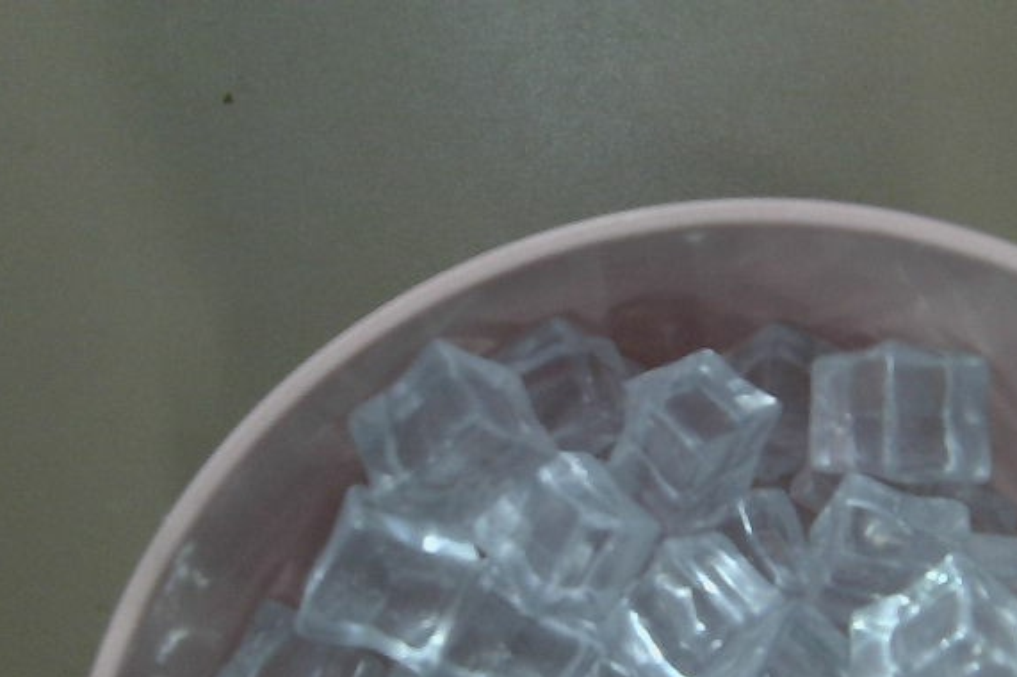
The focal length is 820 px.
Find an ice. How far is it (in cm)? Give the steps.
Location: (900, 410)
Edges: (811, 412), (987, 412)
Span in the image = 987 - 811 = 176 px
Physical span ≈ 3.1 cm
Distance from the camera = focal length × physical span / span in the image = 820 × 3.1 / 176 = 14.4 cm
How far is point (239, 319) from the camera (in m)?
0.21
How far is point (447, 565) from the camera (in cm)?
14.3
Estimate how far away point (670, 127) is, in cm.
21.3
